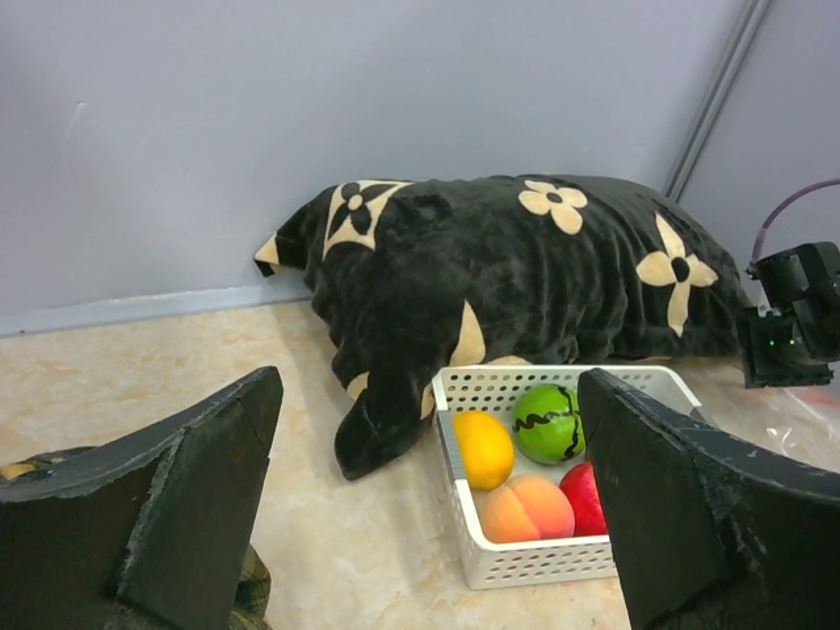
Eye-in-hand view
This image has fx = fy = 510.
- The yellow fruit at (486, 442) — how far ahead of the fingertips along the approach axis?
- 14.4 centimeters.
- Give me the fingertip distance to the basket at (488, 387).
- 42.9 centimeters.
